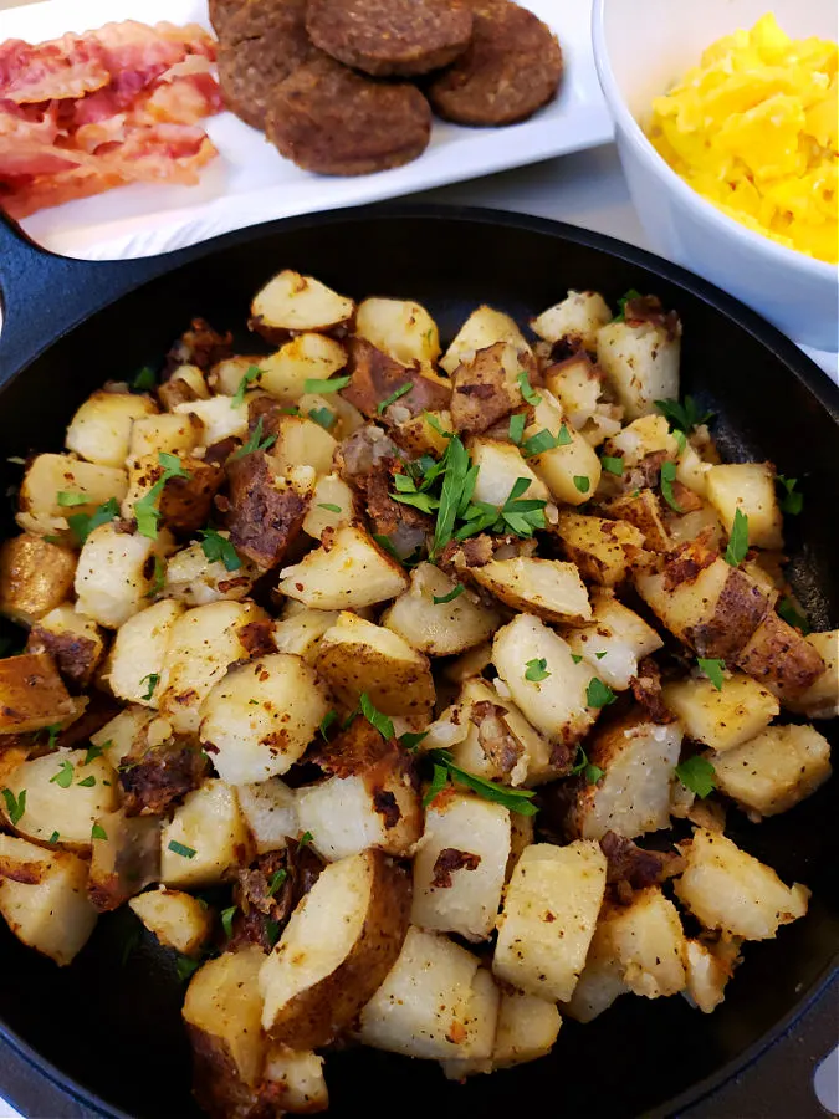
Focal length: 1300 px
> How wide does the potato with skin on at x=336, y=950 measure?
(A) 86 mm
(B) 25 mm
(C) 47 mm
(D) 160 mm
(B) 25 mm
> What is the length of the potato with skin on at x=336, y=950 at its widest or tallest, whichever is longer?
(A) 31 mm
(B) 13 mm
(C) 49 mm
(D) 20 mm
(C) 49 mm
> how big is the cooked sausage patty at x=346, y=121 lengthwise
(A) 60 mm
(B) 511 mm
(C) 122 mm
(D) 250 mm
(A) 60 mm
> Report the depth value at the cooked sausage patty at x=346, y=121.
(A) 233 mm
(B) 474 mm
(B) 474 mm
